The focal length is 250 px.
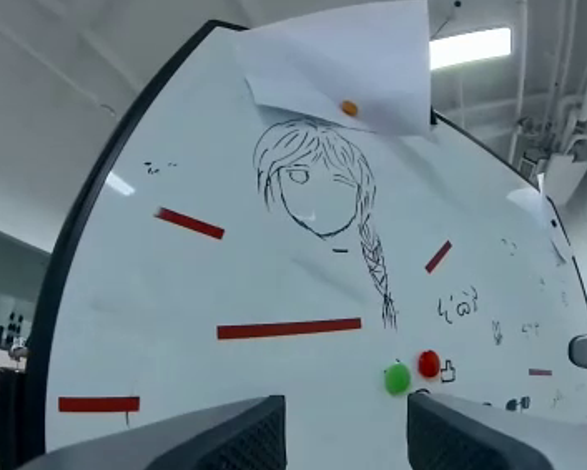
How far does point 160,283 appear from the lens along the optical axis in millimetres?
193

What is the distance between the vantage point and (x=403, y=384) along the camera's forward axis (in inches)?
7.67

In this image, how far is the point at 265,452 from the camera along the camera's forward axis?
68 millimetres

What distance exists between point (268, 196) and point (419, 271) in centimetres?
19.6

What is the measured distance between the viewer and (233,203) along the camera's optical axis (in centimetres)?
24.7

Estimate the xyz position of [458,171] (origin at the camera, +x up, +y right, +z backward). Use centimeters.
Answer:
(13.8, 32.0, -43.4)

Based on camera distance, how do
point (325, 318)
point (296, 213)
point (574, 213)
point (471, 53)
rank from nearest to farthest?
point (325, 318) < point (296, 213) < point (471, 53) < point (574, 213)

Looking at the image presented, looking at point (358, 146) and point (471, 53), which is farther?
point (471, 53)

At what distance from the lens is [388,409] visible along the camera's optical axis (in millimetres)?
186

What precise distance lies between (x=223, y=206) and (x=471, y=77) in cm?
276.0

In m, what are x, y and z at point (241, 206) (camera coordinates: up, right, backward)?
(0.028, -0.050, -0.248)

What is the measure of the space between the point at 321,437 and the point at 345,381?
0.05 metres

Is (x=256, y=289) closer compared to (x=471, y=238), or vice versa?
(x=256, y=289)

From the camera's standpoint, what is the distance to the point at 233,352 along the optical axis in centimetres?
18.2

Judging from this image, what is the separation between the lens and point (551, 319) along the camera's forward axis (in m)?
0.33

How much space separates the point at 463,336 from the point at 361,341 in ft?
0.50

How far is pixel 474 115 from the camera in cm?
213.0

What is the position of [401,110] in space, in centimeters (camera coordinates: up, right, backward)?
(20.8, 16.5, -36.8)

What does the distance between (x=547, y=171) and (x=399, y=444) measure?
3.16 m

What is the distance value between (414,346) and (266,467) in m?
0.21

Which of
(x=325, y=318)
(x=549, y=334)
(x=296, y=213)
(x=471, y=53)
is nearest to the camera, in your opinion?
(x=325, y=318)

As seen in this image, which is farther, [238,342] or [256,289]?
[256,289]

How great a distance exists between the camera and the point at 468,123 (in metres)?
2.23
